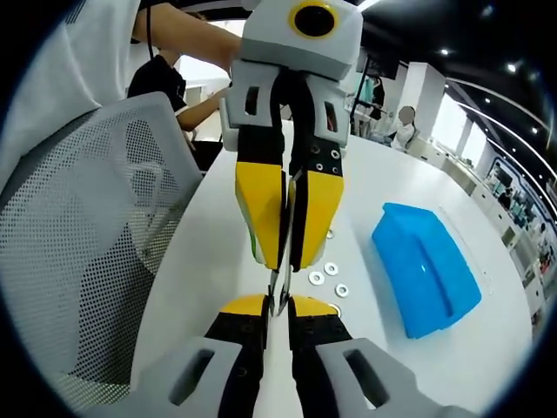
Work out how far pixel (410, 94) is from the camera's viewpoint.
261.8 centimetres

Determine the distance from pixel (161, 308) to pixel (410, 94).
468.3 centimetres

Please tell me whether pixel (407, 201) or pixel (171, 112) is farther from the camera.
pixel (407, 201)

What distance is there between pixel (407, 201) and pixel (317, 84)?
35.9 centimetres

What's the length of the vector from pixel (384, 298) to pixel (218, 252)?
18.6 centimetres

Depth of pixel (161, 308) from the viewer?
11.8 centimetres

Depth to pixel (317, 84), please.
10.3 centimetres

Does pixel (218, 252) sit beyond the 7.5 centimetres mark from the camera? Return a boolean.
true

